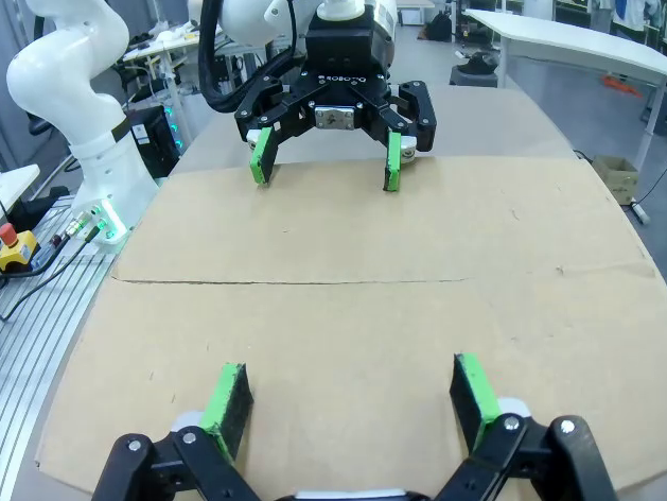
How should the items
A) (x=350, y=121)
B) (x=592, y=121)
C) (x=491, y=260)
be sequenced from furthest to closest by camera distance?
(x=592, y=121) → (x=350, y=121) → (x=491, y=260)

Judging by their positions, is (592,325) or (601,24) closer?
(592,325)

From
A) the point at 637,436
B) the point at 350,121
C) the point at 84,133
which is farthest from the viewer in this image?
the point at 84,133

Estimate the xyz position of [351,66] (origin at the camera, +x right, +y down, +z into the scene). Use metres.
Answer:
(0.014, -0.145, 0.279)

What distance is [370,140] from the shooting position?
0.52 meters

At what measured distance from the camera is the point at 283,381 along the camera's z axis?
14.5 centimetres

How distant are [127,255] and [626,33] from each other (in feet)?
15.55

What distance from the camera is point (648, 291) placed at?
15.6 cm

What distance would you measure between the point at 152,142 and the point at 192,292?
181.7 cm

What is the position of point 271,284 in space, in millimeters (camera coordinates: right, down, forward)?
(-30, 17, 184)

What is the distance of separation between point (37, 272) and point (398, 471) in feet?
2.39

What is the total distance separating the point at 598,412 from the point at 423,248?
116mm

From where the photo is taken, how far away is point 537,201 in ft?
0.70

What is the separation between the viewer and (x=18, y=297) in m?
0.54

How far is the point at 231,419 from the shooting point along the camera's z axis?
0.369 ft

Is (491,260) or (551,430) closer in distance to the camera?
(551,430)

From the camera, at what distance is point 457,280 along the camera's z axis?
0.18 m

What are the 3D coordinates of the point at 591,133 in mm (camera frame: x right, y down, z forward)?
(1886, -874, 2284)

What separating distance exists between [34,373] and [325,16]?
59.5cm

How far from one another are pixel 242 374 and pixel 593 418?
139mm

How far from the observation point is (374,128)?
0.941 feet

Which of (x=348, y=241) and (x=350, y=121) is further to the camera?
(x=350, y=121)

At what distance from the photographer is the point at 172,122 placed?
1859 mm
